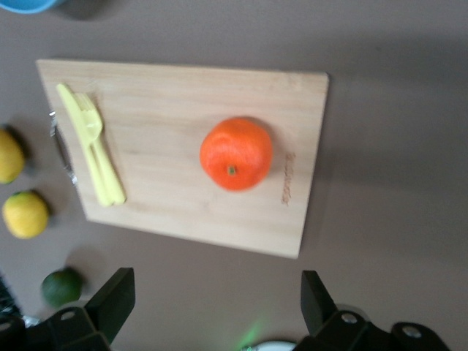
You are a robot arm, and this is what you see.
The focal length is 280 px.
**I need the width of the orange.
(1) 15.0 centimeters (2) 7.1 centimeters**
(2) 7.1 centimeters

